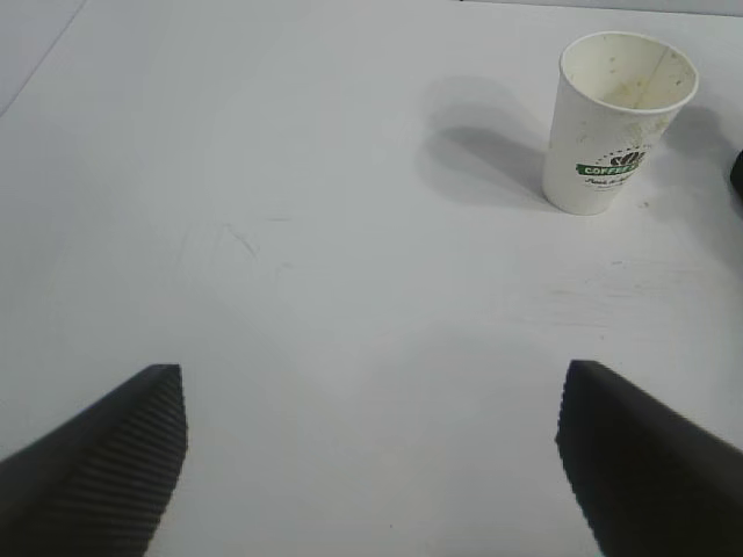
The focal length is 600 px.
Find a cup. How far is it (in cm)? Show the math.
Position in the image: (625, 81)
Edges: (560, 84), (648, 151)
Apparent size = sqrt((648 - 560)**2 + (151 - 84)**2) = 111 px
Physical size ~ 7.5 cm
Distance = focal length * physical size / apparent size = 600 * 7.5 / 111 = 40.5 cm
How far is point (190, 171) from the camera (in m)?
0.502
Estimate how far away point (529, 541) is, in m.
0.338
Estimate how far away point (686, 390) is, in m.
0.392
